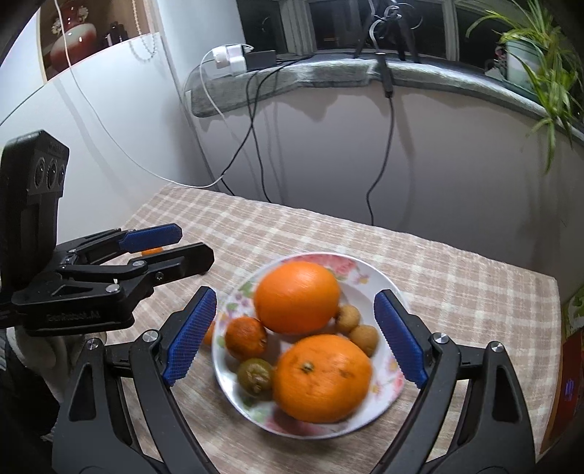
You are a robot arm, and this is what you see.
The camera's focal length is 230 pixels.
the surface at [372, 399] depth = 12.9 cm
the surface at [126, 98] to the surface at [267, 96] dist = 32.8 cm
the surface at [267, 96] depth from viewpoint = 37.0 cm
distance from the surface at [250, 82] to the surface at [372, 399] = 49.1 cm
